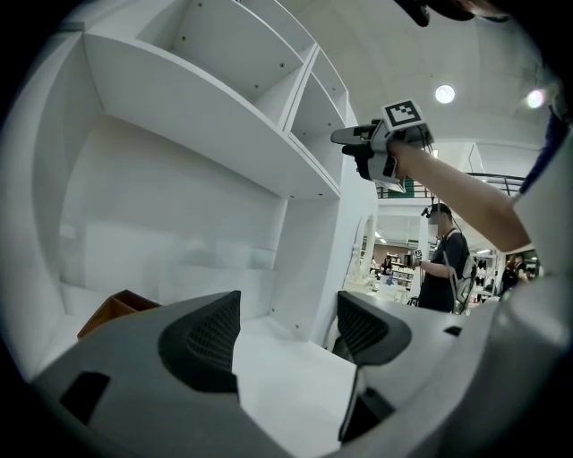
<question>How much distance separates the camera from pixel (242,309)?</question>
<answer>42.3 centimeters.</answer>
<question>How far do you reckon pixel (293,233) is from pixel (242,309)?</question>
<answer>34.1 centimeters.</answer>
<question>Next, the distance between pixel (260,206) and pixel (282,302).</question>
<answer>38.6 centimeters.</answer>
